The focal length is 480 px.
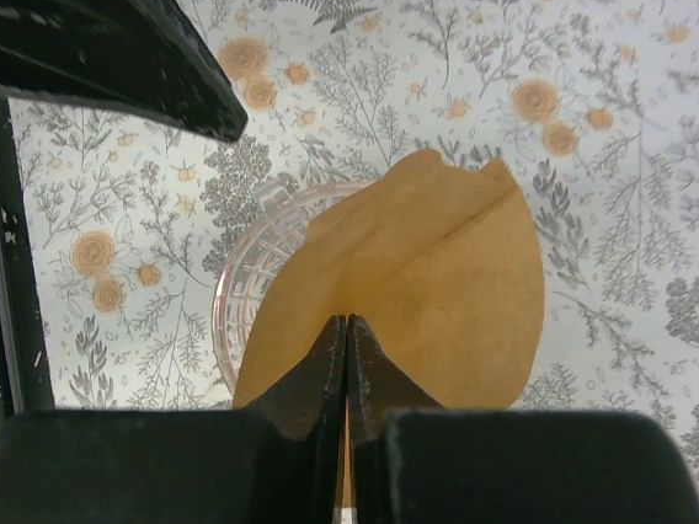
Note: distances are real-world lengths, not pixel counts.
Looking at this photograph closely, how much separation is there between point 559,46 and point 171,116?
40.5cm

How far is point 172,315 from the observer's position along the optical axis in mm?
401

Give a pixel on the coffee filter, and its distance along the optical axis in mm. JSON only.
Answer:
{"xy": [444, 274], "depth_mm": 153}

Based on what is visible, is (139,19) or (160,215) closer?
(139,19)

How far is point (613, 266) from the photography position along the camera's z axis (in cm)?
38.0

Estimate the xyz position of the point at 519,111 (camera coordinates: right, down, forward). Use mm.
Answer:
(146, -129, 413)

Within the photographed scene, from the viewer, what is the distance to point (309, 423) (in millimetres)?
70

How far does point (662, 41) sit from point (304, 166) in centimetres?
33.0

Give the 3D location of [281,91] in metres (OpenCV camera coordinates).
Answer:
(-0.061, -0.153, 0.435)

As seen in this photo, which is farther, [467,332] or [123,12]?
[467,332]

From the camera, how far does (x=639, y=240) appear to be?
1.256 ft

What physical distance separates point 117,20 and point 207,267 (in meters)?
0.315

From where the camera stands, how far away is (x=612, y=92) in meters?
0.410

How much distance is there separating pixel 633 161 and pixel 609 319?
0.439ft

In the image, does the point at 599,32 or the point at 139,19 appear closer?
the point at 139,19

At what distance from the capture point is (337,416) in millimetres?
74

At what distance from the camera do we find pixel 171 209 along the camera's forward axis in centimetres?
42.0

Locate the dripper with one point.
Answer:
[241, 288]

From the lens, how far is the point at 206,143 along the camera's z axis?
431 mm
